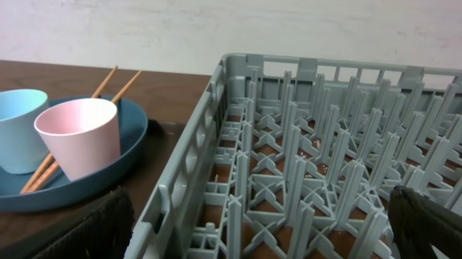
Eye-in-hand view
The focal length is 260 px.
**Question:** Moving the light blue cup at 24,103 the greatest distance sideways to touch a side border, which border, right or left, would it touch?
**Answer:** Right

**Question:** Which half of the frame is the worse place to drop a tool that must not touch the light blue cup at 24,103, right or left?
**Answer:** Left

